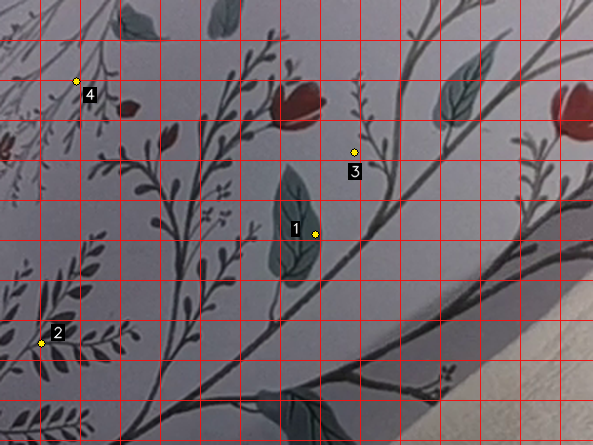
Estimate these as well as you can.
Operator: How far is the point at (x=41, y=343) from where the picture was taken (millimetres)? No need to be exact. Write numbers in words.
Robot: one hundred seventy-nine millimetres
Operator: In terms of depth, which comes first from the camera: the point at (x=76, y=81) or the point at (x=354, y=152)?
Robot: the point at (x=354, y=152)
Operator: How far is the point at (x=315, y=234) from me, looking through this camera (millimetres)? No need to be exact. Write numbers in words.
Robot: one hundred forty-eight millimetres
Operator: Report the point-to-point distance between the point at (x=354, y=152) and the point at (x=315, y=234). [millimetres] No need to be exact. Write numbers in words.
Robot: twenty-three millimetres
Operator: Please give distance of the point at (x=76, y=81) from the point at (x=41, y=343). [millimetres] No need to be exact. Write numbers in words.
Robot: ninety-four millimetres
